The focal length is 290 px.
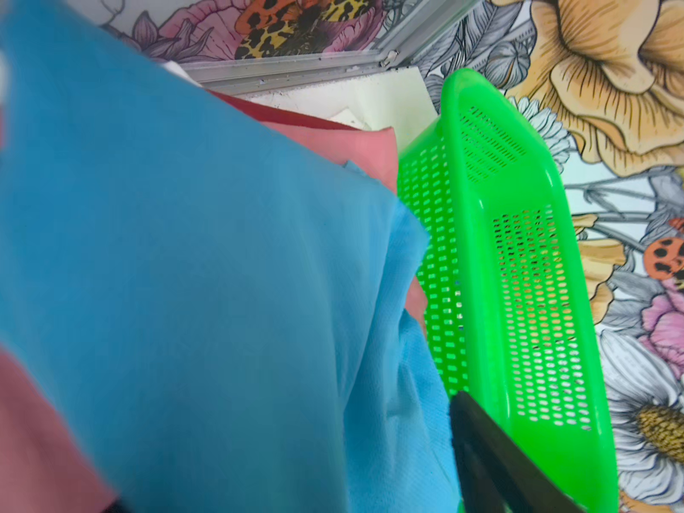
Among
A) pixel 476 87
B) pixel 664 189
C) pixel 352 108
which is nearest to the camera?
pixel 476 87

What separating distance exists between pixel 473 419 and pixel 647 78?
0.41 meters

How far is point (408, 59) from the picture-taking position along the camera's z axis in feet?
1.33

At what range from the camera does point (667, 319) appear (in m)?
0.36

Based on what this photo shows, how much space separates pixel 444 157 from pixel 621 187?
11.10 inches

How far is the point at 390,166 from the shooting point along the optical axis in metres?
0.21

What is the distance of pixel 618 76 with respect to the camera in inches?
11.71

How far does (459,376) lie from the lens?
0.587 feet

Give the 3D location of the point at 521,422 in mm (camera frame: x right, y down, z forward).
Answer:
(217, 186, 351)

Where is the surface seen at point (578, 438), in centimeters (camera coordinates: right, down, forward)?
(25.7, 18.5, 31.6)

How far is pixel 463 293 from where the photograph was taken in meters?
0.18

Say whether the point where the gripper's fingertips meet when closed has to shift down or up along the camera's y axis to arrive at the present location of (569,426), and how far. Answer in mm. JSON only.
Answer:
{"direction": "down", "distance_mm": 129}

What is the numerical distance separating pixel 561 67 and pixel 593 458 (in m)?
0.40

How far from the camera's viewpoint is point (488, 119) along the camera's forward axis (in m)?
0.29

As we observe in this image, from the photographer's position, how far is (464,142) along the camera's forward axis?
0.31m

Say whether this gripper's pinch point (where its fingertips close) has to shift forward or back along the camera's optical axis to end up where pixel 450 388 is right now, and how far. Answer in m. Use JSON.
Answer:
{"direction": "forward", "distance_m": 0.092}

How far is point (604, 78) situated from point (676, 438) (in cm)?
48.1

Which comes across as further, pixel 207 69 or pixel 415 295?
pixel 207 69

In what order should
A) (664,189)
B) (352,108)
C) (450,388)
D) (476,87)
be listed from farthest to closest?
(664,189)
(352,108)
(476,87)
(450,388)

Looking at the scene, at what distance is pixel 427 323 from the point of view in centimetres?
21.5

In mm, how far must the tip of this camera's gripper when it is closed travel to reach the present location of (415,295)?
125

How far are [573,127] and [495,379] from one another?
0.30m

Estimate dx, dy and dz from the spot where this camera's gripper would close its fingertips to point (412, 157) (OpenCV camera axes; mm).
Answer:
(65, -133, 166)

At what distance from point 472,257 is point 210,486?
0.549ft

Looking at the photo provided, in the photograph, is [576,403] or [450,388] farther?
[576,403]

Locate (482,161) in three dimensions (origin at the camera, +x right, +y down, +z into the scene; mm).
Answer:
(173, -110, 348)
